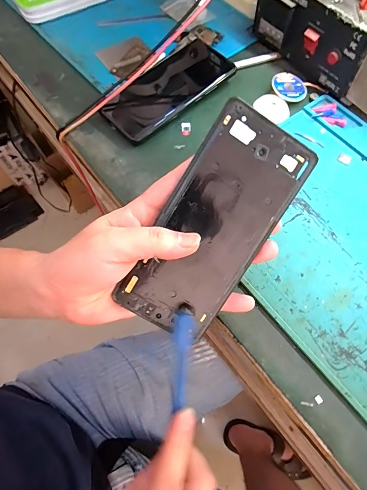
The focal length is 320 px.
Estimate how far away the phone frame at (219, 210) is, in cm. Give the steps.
Endpoints: (276, 125), (154, 325)
True size ≈ 16.7 cm
Apparent size = √((276 - 154)² + (325 - 125)²) = 234 px
Depth = focal length · true size / apparent size = 320 · 16.7 / 234 = 22.8 cm
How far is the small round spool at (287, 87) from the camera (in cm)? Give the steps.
Endpoints: (271, 87), (306, 87)
True size ≈ 4.5 cm
Apparent size = 306 - 271 = 35 px
Depth = focal length · true size / apparent size = 320 · 4.5 / 35 = 41.1 cm
